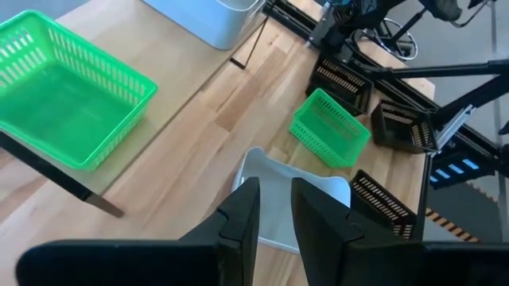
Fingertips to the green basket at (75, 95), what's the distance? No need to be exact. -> 31 cm.
